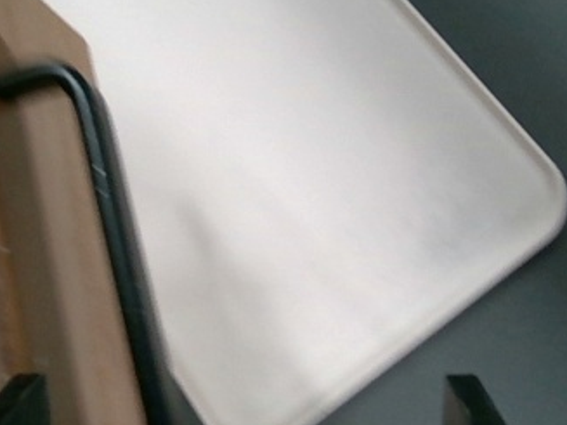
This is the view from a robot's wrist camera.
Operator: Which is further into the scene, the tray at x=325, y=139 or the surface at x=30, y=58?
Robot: the tray at x=325, y=139
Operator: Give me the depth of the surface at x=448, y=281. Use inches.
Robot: 16.5 inches
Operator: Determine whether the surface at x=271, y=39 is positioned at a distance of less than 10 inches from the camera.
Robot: no
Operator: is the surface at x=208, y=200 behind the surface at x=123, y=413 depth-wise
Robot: yes
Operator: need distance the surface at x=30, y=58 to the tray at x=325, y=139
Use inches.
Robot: 9.0 inches
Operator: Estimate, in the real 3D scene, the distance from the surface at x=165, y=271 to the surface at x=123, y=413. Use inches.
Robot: 9.5 inches
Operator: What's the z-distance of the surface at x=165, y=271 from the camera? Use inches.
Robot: 17.7 inches
